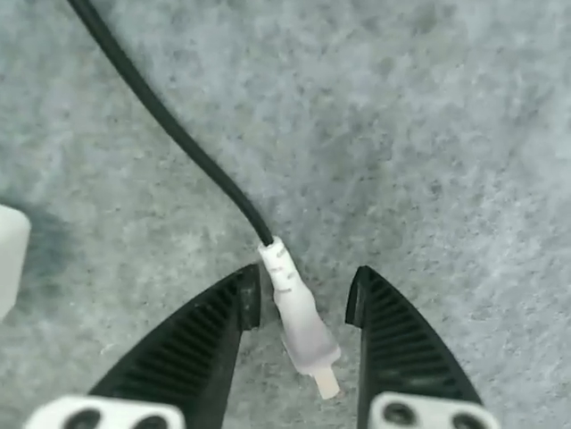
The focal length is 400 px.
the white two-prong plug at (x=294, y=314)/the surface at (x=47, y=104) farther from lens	The white two-prong plug at (x=294, y=314).
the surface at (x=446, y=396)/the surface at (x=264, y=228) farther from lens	The surface at (x=264, y=228).
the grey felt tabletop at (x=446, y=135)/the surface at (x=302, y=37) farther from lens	The grey felt tabletop at (x=446, y=135).
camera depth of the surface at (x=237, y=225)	13.3 cm.
